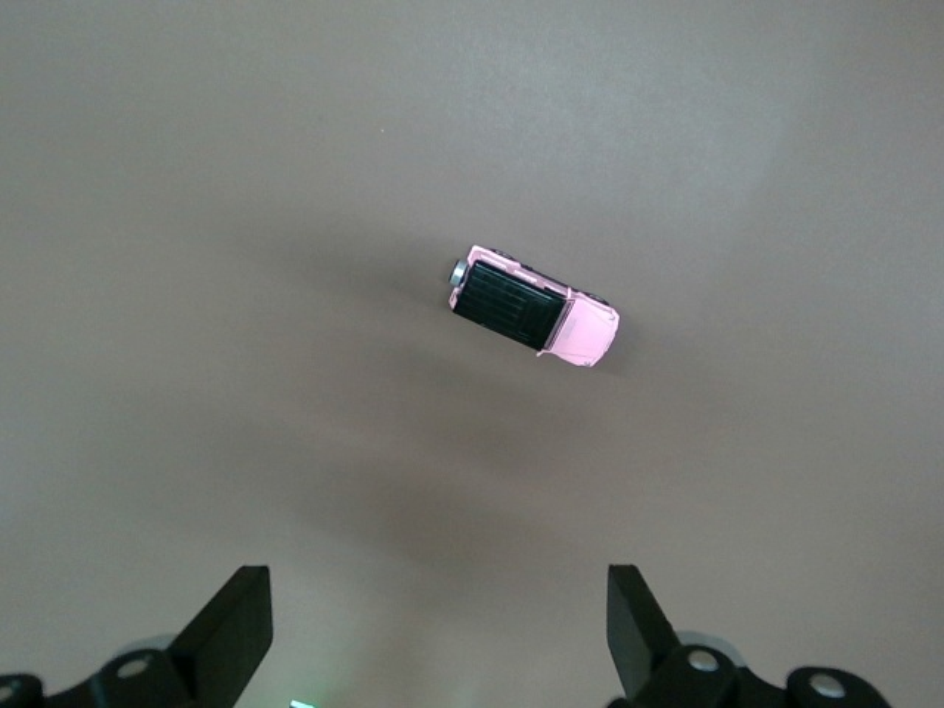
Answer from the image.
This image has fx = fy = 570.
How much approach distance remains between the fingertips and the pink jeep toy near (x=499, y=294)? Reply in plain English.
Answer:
Depth-wise, along the approach, the pink jeep toy near (x=499, y=294) lies in front of the fingers by 24.3 cm.
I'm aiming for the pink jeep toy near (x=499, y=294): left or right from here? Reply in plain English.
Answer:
The pink jeep toy near (x=499, y=294) lies to the gripper's right.
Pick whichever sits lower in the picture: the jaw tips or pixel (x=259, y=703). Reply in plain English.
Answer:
In the picture, pixel (x=259, y=703) appears lower than the jaw tips.
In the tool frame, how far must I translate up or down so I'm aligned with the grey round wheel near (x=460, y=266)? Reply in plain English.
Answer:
In gripper coordinates, the vertical correction needed to align with the grey round wheel near (x=460, y=266) is 10.8 cm up.
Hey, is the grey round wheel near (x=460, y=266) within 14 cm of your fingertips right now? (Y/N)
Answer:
N
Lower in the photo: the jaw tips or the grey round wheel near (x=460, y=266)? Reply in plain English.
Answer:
In the photo, the jaw tips appear lower than the grey round wheel near (x=460, y=266).
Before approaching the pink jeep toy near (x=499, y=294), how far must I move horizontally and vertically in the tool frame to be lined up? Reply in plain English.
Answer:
The alignment correction needed for the pink jeep toy near (x=499, y=294) in the gripper's own frame is 2.6 cm right and 8.7 cm up.
